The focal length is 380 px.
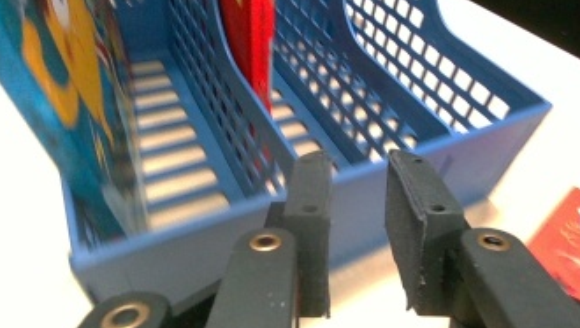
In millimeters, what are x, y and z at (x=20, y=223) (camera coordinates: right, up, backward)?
(-154, -34, -232)

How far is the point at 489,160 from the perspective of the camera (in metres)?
0.226

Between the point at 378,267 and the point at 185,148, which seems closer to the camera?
the point at 378,267

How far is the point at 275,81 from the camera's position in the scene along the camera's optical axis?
0.357 meters

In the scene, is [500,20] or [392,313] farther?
[500,20]

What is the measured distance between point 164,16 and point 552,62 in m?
0.457

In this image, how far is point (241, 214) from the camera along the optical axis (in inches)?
5.36

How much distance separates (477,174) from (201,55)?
202 millimetres

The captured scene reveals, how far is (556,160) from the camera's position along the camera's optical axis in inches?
12.50

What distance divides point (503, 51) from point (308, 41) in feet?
0.969

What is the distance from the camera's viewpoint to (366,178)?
168mm

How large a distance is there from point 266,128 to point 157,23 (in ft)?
0.704

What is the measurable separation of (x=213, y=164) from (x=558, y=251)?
232mm

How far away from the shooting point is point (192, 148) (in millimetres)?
292

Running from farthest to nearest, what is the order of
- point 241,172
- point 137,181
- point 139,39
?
point 139,39, point 241,172, point 137,181

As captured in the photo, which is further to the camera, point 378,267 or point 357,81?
point 357,81

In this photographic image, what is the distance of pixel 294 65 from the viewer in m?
0.344

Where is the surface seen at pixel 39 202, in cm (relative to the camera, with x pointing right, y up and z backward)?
(-15.1, -2.3, -24.3)

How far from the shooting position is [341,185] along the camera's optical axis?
162 millimetres

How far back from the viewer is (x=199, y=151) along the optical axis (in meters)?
0.290

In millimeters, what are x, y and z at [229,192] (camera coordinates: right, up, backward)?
(-41, -19, -265)

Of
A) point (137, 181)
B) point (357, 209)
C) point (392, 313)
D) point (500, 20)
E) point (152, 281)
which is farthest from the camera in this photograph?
point (500, 20)

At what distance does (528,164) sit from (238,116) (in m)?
0.249
